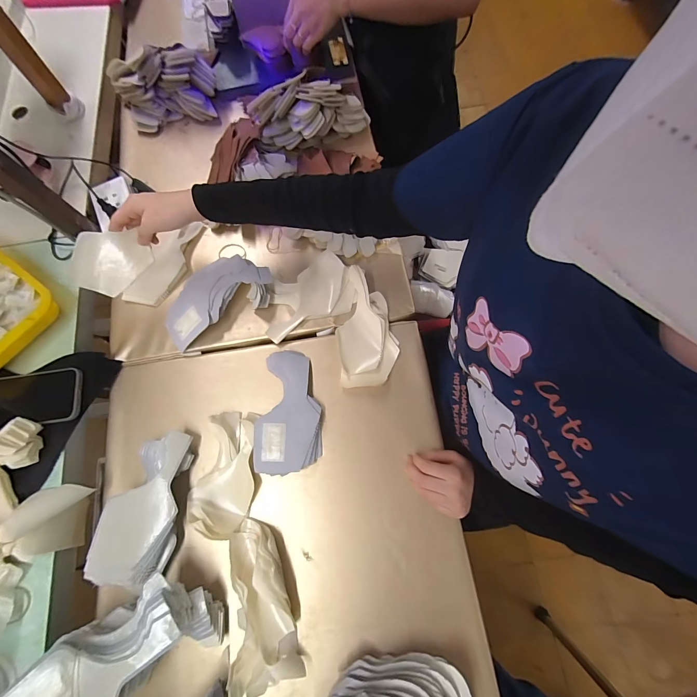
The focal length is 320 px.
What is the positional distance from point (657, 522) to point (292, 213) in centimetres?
48.8

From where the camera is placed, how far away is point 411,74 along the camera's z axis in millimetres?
731

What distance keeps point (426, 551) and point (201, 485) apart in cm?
33.1

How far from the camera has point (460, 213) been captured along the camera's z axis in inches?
13.31

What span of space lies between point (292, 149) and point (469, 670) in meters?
0.873

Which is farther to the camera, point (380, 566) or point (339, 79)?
point (339, 79)

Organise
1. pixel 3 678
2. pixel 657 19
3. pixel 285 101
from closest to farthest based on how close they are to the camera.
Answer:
pixel 3 678, pixel 285 101, pixel 657 19

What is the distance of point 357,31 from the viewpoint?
0.682 m

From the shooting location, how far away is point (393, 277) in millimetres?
562

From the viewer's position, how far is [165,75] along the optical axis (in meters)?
0.616

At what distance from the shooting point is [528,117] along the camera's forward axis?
222 mm

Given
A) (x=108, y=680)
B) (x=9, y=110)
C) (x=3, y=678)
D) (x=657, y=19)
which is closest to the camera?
(x=108, y=680)

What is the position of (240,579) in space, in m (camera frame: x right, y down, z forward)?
(-0.142, 0.303, 0.416)

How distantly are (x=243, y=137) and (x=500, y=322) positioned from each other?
0.594 meters

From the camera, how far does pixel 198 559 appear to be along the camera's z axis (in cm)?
45.4

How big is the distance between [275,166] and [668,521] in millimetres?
698

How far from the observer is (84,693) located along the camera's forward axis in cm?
34.0

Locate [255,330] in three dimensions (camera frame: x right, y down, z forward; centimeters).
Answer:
(-15.8, -3.1, 54.1)

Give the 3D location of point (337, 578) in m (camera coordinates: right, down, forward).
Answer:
(-0.015, 0.314, 0.434)

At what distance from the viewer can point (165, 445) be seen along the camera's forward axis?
0.464 meters

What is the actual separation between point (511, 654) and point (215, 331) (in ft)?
3.996

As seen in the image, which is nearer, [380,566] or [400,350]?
[380,566]

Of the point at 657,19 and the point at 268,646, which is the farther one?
the point at 657,19
